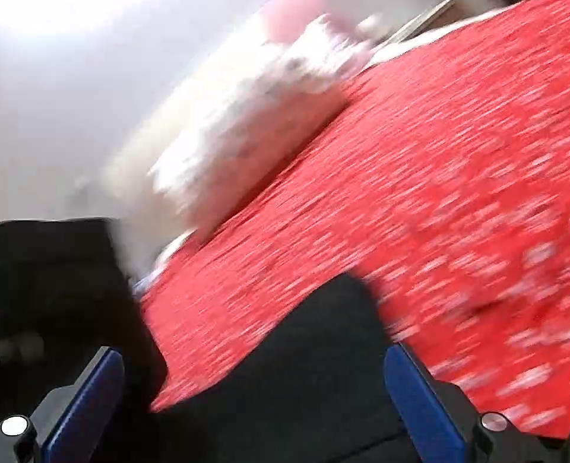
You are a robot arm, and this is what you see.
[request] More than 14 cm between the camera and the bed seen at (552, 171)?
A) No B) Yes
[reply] B)
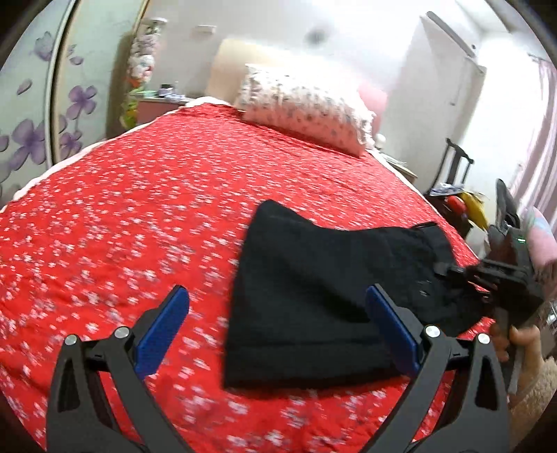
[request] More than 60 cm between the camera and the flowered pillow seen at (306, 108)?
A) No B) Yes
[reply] B)
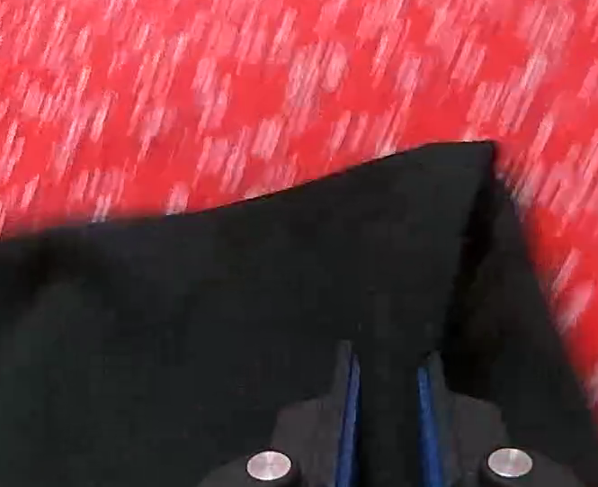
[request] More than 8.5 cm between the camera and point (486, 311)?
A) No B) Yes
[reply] B)
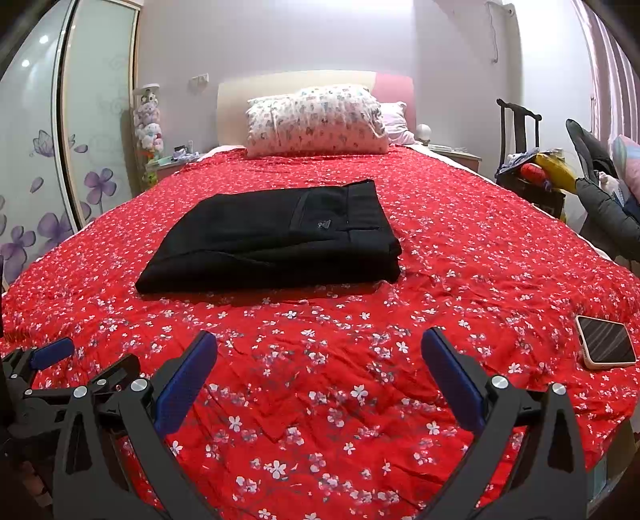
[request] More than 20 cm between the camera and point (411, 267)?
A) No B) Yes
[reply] B)
